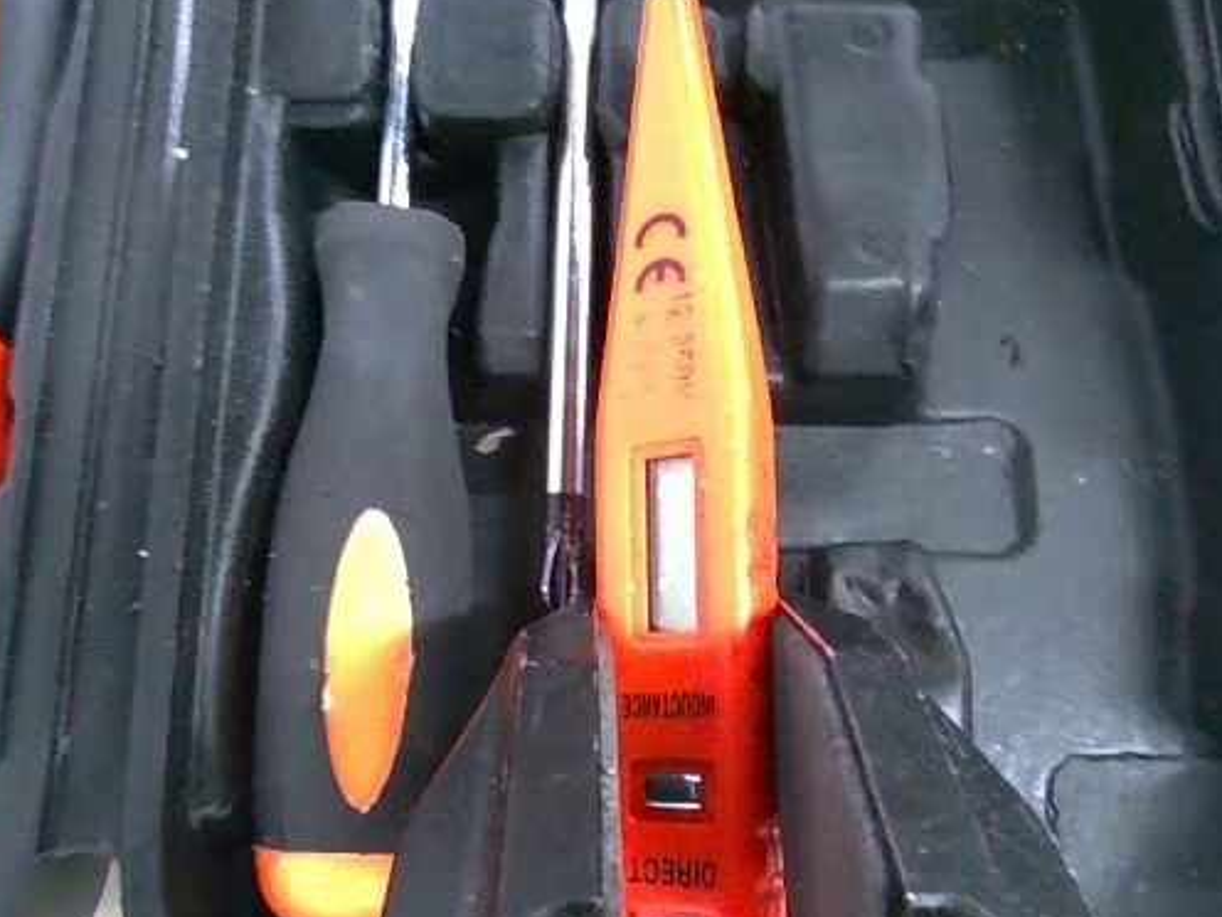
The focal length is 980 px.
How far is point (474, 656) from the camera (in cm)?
10.8
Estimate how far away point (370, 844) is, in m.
0.10
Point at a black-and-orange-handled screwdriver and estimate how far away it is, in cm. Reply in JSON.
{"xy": [363, 652], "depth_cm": 10.3}
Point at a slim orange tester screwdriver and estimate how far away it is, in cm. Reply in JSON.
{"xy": [681, 481], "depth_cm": 9.5}
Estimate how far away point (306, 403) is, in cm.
11.4
